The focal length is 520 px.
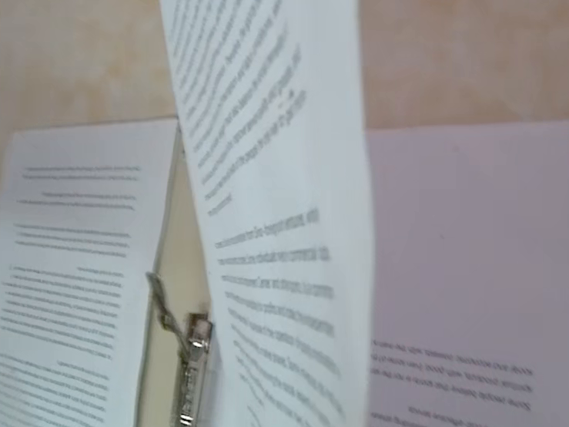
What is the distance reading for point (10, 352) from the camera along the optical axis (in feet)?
1.407

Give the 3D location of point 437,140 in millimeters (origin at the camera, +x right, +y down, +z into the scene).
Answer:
(77, -34, 250)

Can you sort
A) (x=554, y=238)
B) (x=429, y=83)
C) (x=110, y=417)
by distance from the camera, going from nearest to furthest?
(x=554, y=238) → (x=429, y=83) → (x=110, y=417)

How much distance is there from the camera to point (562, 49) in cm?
22.2

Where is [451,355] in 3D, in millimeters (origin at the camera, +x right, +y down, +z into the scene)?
(77, 61, 230)

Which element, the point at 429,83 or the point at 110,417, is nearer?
the point at 429,83

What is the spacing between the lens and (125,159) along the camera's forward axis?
1.255ft

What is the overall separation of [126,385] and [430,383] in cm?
20.5

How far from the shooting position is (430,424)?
9.09 inches

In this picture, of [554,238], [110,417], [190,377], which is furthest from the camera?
[110,417]

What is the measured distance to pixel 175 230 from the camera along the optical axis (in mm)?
343

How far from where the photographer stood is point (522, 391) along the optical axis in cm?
21.0

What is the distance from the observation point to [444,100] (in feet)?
0.825

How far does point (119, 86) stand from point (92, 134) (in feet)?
0.131

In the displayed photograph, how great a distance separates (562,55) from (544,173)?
2.03 inches

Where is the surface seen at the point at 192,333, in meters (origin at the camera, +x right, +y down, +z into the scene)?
(-0.054, 0.068, 0.321)

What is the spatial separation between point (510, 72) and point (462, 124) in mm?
32

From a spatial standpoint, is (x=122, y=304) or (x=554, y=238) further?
(x=122, y=304)

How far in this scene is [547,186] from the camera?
217mm

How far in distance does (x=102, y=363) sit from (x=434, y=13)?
0.969ft

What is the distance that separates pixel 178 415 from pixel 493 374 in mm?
190

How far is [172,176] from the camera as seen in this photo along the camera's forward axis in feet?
1.159

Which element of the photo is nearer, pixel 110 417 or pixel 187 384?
pixel 187 384
